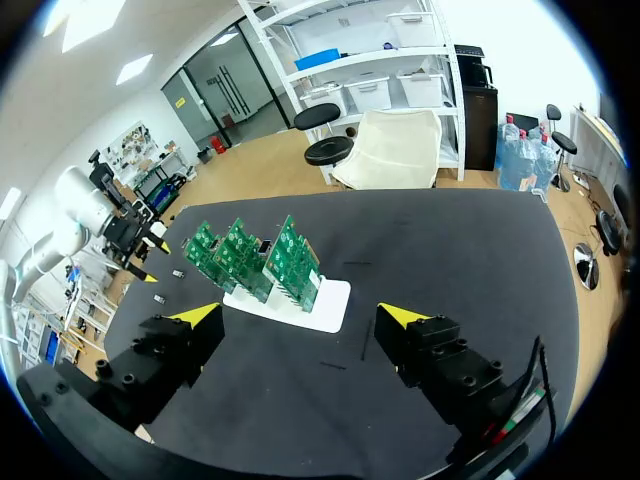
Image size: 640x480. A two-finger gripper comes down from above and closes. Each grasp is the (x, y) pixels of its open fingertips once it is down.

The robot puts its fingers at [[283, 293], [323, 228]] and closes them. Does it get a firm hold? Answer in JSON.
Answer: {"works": false, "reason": "slips"}

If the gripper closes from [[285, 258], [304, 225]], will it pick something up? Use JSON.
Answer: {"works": false, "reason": "finger_hits_object"}

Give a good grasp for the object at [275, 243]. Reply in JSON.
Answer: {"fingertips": [[267, 287], [303, 226]]}

